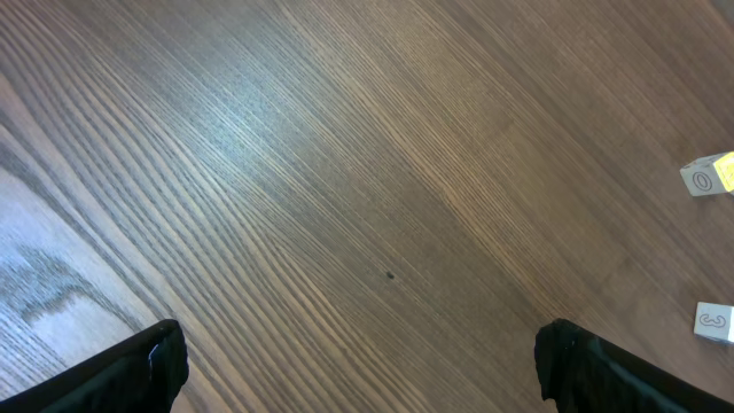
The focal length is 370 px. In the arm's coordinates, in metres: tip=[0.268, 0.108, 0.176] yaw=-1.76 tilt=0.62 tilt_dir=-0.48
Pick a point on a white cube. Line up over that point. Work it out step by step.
White cube: at (715, 314)
Where the gripper would land: (316, 284)
Error right in the image ≈ 0.357 m
Error up in the image ≈ -0.029 m
Image right, in the arm's axes = (cos(yaw), sin(yaw)) = (cos(-1.76), sin(-1.76)) = (-0.188, -0.982)
Image up, in the arm's axes = (-sin(yaw), cos(yaw)) = (0.982, -0.188)
Move = error right × image right + error up × image up = 0.357 × (-0.188, -0.982) + (-0.029) × (0.982, -0.188) = (-0.096, -0.345) m
Goal = tip + move = (0.268, 0.108) + (-0.096, -0.345) = (0.172, -0.237) m
Length of the move = √((-0.096)² + (-0.345)²) = 0.358 m
Lined up already (within 0.02 m)? 0.358 ≥ 0.02, so no
